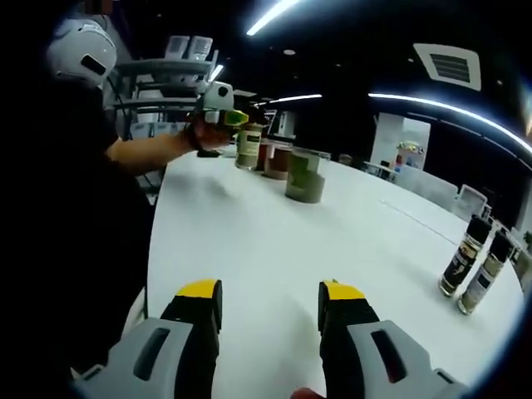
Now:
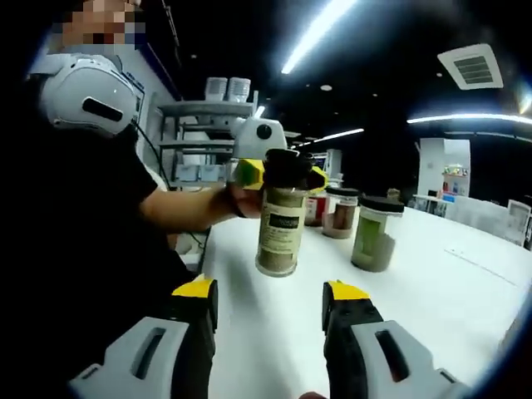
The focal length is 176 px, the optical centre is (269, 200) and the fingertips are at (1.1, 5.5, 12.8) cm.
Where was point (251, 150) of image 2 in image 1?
[214, 103]
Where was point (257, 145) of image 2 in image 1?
[217, 100]
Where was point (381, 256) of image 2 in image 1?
[312, 190]
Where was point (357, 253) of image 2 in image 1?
[289, 185]
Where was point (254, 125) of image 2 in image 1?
[217, 86]
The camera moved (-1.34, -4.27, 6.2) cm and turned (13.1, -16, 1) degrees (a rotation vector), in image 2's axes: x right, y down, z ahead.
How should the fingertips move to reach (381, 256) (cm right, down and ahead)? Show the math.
In image 1: (312, 190)
Lens distortion: too large to triangulate
Depth: about 24.0 cm
Right of the camera: about 18.8 cm
Down from the camera: about 9.4 cm
From the fingertips = (right, down, depth) - fingertips = (18.8, 9.4, 24.0) - (1.1, 5.5, 12.8) = (17.7, 3.9, 11.2) cm
Between the fingers? no
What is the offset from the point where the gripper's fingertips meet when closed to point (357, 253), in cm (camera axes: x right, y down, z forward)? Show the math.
In image 1: (289, 185)
Lens distortion: too large to triangulate
Depth: about 27.3 cm
Right of the camera: about 15.4 cm
Down from the camera: about 9.3 cm
From the fingertips = (right, down, depth) - fingertips = (15.4, 9.3, 27.3) - (1.1, 5.5, 12.8) = (14.3, 3.8, 14.5) cm
Between the fingers? no
